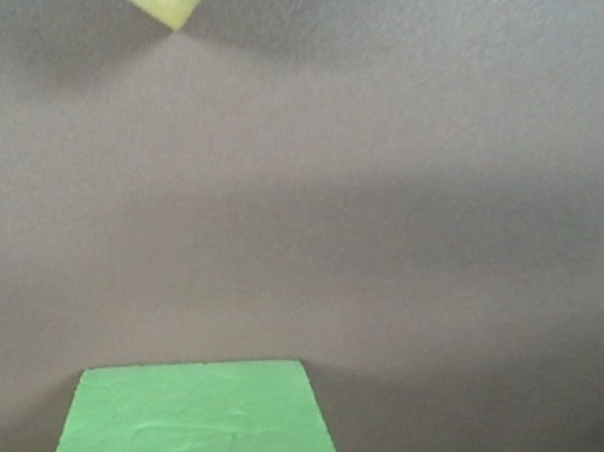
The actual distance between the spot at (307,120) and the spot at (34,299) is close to 85 millimetres.
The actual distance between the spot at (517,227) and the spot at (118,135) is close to 112 millimetres.
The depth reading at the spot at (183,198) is 171 millimetres.
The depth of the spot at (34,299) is 167 millimetres.
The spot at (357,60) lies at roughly 175 millimetres from the camera.
